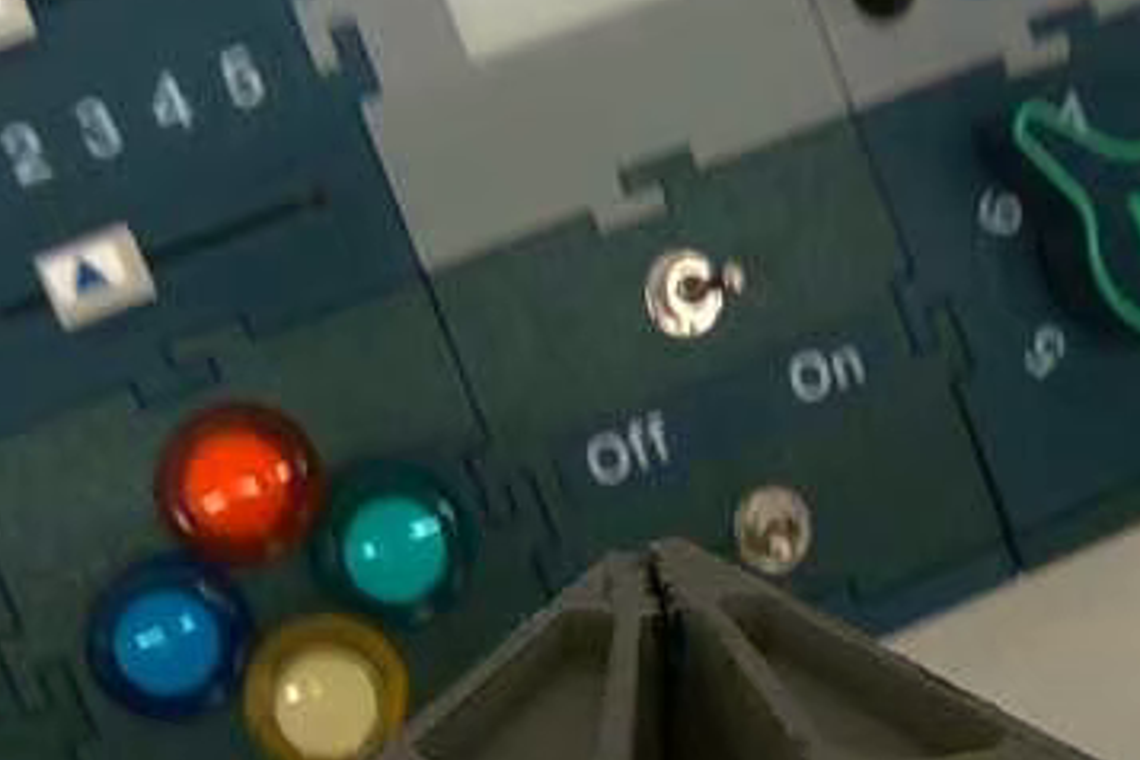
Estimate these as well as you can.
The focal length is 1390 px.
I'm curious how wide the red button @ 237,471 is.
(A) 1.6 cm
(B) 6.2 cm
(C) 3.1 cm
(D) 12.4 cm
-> C
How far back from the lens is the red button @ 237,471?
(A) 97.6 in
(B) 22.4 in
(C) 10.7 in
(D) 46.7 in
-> C
